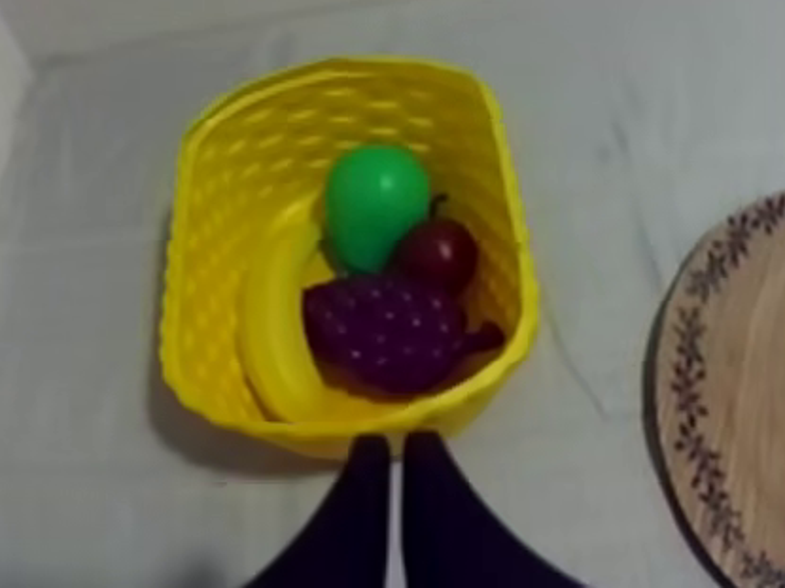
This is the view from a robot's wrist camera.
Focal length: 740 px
Question: If I want a cropped picture showing the small red fruit at pixel (443,252) without the banana, should I cut from the left or right side?
[A] right
[B] left
Answer: [B] left

Question: In image pixel coordinates, with x growing rightward, does the small red fruit at pixel (443,252) have a larger x value than the banana?
[A] yes
[B] no
Answer: [A] yes

Question: If you stood where the camera is, facing the same way, which way, right or left, would you turn your head to look straight at the yellow basket at pixel (210,218)?
[A] left
[B] right
Answer: [A] left

